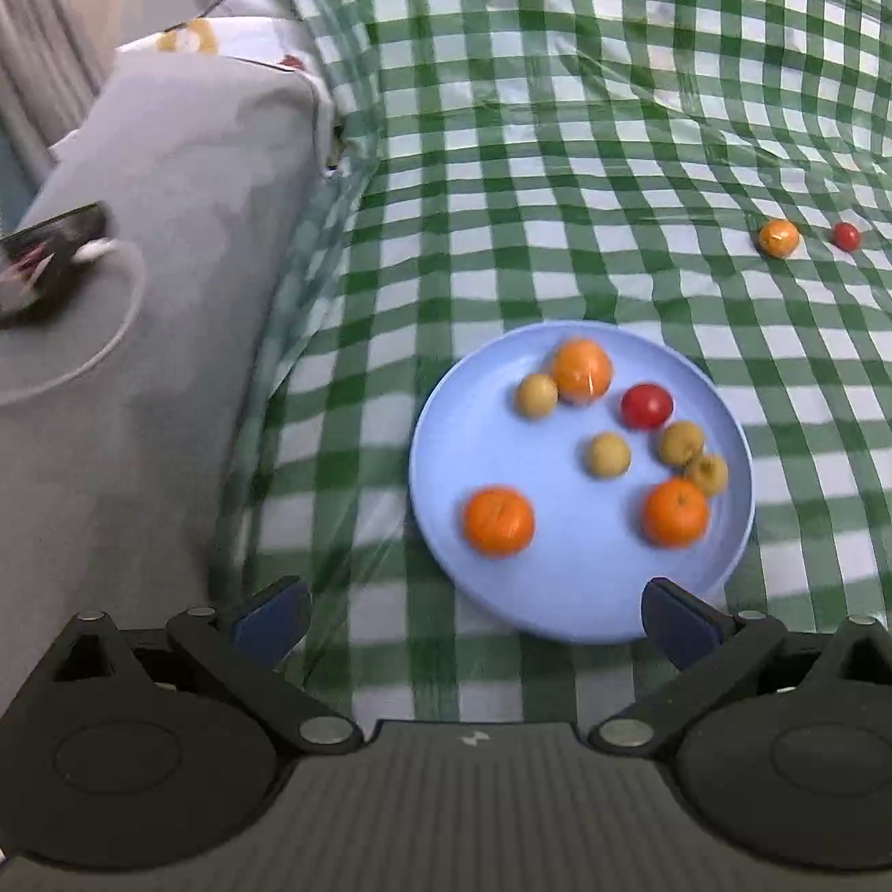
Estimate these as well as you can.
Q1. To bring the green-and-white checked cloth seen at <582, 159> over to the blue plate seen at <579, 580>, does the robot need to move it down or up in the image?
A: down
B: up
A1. A

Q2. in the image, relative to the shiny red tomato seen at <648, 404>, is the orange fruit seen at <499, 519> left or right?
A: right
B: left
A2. B

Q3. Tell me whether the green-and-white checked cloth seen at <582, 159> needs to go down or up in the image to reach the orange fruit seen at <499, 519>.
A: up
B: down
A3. B

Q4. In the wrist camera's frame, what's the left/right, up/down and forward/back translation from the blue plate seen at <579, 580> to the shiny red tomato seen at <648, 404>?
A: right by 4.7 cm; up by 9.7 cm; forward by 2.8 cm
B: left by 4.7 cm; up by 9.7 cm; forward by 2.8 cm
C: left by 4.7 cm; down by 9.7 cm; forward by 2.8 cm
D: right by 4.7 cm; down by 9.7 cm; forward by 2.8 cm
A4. A

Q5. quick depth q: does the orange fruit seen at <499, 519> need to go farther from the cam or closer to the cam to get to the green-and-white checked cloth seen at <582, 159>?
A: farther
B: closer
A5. A

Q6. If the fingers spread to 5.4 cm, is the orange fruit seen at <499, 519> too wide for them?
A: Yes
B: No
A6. B

